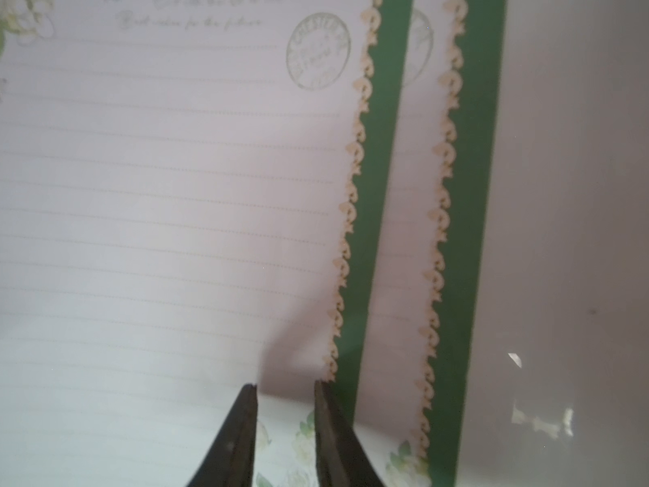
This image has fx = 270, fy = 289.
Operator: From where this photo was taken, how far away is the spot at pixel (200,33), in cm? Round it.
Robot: 9
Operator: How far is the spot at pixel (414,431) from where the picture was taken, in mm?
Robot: 98
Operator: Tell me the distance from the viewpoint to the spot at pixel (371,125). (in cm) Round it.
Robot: 9
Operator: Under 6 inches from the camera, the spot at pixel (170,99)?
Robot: yep
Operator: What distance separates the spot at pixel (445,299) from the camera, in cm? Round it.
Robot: 9
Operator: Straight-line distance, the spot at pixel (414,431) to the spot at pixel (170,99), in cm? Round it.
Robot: 14
